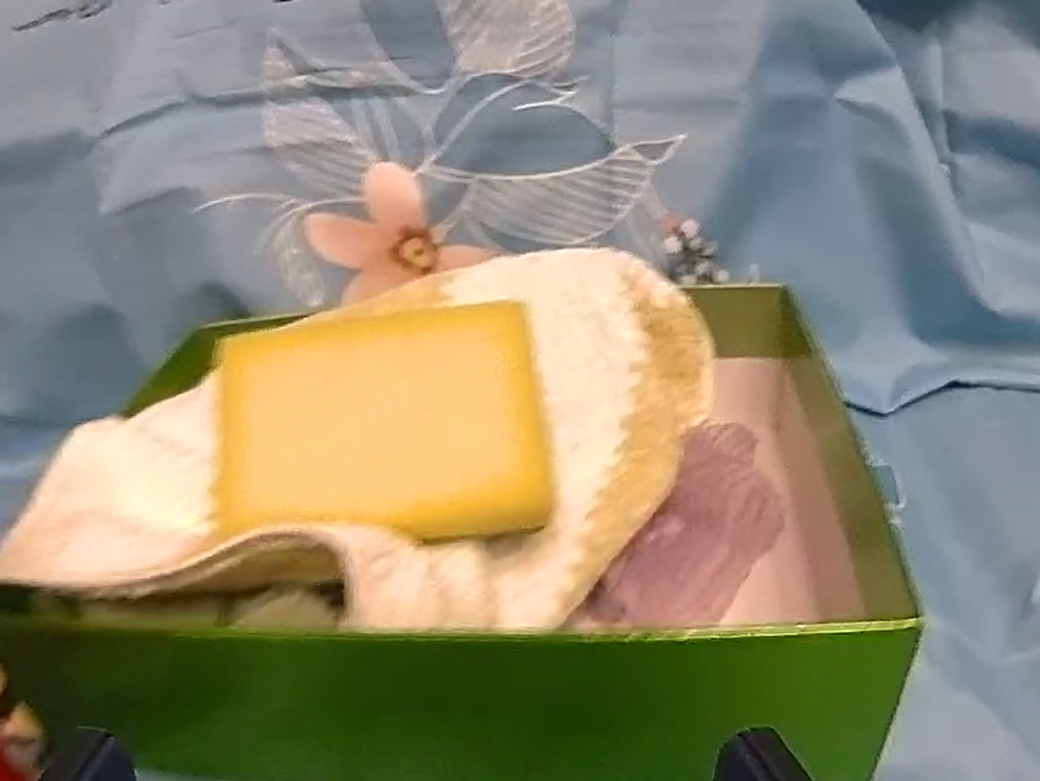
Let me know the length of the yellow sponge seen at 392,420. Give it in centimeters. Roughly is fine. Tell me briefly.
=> From one end to the other, the yellow sponge seen at 392,420 is roughly 9 centimeters.
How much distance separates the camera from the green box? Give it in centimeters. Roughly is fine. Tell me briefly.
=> The distance between the lens and the green box is 20 centimeters.
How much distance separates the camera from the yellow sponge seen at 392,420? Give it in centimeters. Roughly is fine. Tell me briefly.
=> The yellow sponge seen at 392,420 lies at roughly 22 centimeters from the camera.
